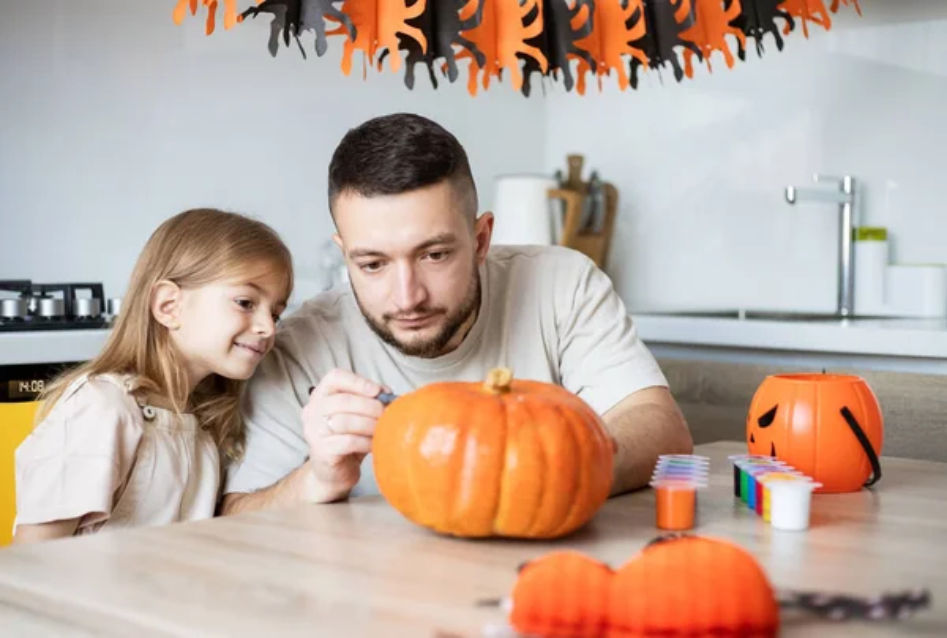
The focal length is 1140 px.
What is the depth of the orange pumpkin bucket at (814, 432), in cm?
140.0
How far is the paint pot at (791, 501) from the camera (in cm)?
117.3
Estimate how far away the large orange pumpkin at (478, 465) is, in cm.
110.0
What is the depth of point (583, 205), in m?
3.66
